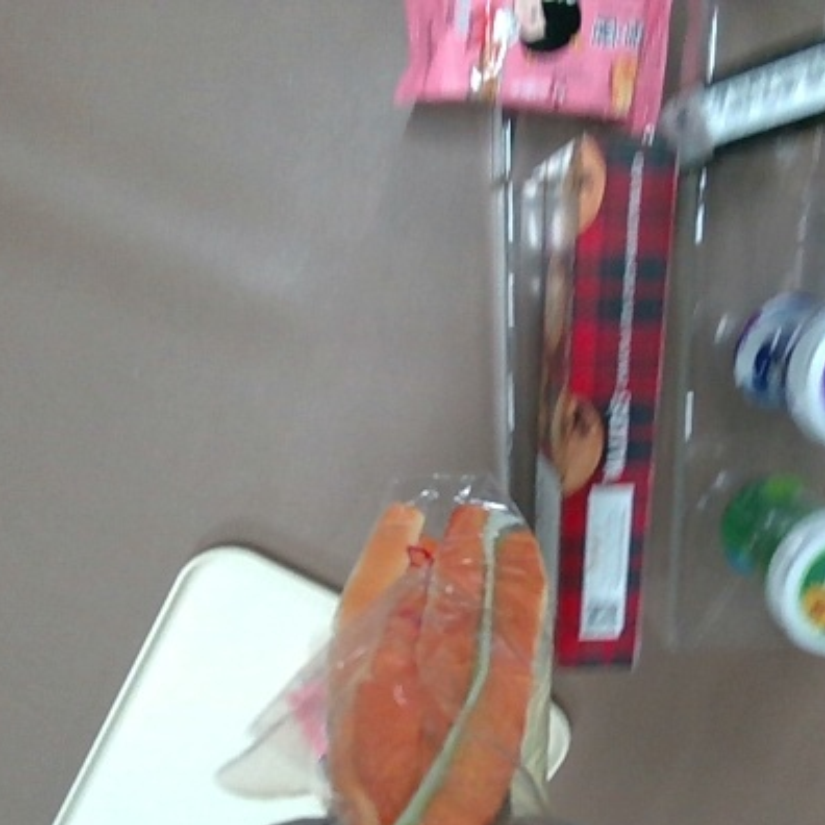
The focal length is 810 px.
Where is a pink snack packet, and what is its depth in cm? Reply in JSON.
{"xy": [563, 57], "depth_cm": 35.0}
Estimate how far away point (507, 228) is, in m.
0.43
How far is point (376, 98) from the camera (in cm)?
41.1
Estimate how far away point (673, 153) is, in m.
0.32
